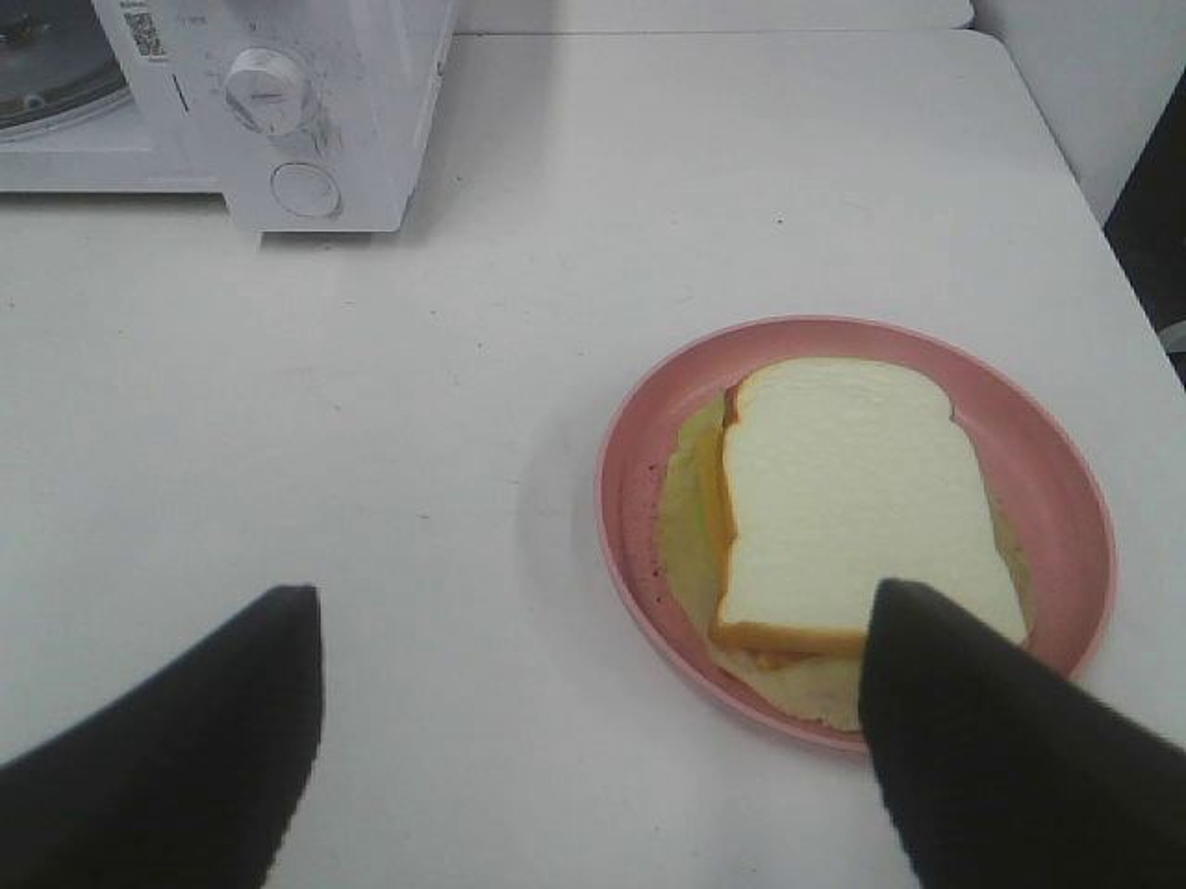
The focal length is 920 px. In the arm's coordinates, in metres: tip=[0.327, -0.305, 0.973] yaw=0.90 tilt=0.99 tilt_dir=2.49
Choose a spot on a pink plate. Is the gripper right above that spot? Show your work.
Pink plate: pixel (640, 558)
Going straight down, the gripper lands: below the image
Offset right in the image: about 0.021 m
Offset up in the image: about 0.134 m
Image right, in the arm's axes = (cos(yaw), sin(yaw)) = (cos(0.90), sin(0.90)) = (0.622, 0.783)
Image up, in the arm's axes = (-sin(yaw), cos(yaw)) = (-0.783, 0.622)
Move = offset right * image right + offset up * image up = 0.021 * (0.622, 0.783) + 0.134 * (-0.783, 0.622) = (-0.092, 0.100) m
Goal = tip + move = (0.327, -0.305) + (-0.092, 0.100) = (0.235, -0.205) m
Length of the move = sqrt((-0.092)^2 + 0.100^2) = 0.136 m
Lined up (within 0.02 m)? 0.136 >= 0.02, so no
